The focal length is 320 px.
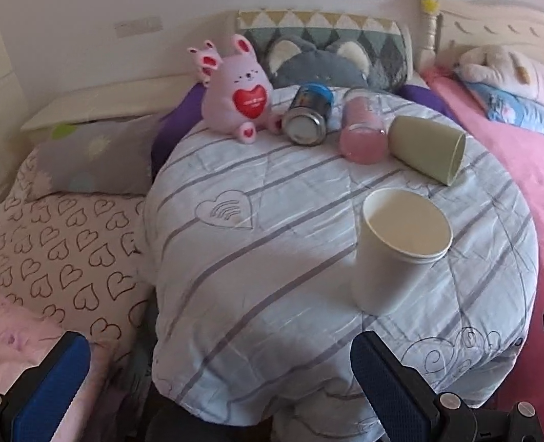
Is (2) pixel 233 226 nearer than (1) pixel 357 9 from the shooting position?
Yes

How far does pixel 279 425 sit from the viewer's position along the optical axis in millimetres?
401

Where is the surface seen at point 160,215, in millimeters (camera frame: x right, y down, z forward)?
(-134, -7, 364)

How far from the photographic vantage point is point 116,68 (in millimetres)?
1390

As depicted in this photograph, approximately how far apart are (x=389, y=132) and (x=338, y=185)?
12.1 centimetres

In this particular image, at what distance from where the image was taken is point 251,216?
13.60 inches

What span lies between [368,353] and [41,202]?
1.341 meters

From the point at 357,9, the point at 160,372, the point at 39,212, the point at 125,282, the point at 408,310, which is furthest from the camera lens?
the point at 357,9

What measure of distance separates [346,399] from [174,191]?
0.308 meters

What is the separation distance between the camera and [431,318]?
257mm

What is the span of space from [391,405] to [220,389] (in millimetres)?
294

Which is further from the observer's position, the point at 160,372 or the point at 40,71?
the point at 40,71

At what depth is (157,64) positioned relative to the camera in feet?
4.506

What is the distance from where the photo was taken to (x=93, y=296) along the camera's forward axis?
747mm

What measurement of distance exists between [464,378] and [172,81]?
1539 mm

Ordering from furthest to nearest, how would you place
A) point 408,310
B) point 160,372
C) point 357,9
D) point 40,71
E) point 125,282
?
point 40,71 > point 357,9 > point 125,282 > point 160,372 > point 408,310

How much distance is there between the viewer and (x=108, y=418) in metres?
0.541

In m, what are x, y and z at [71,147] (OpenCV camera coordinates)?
(-0.780, -0.310, 1.046)

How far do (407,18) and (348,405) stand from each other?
4.751 feet

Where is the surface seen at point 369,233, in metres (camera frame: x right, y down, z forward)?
(0.068, 0.007, 0.212)

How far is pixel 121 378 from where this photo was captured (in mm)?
633

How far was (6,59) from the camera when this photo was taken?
1233 millimetres
